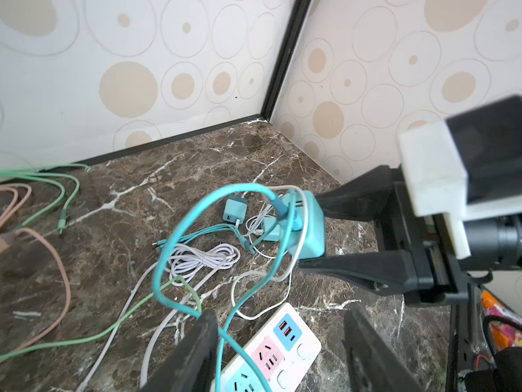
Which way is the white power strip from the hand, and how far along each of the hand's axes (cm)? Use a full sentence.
The displacement from the fingertips to the white power strip in the end-effector frame is 0.5cm to the right, 22.5cm down and 12.1cm forward.

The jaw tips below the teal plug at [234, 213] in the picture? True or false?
True.

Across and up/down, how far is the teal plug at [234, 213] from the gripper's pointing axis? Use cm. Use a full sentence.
To line the gripper up with the teal plug at [234, 213] in its own frame, it should move 8.9cm to the left and 13.4cm down.

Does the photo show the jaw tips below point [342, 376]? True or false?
False.

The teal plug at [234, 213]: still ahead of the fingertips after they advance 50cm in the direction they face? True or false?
false

